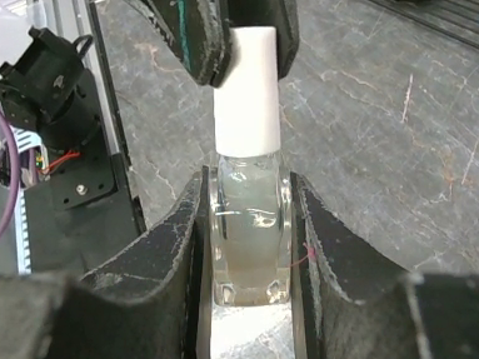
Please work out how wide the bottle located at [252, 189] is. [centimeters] Around 1.6 cm, I'd say.
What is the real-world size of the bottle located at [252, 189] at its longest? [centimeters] Roughly 7.0 cm at its longest.
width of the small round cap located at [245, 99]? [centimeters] Close to 1.5 cm.
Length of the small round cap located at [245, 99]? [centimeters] Best guess, 3.1 cm.
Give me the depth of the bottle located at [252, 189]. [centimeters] It's 12.0 cm away.
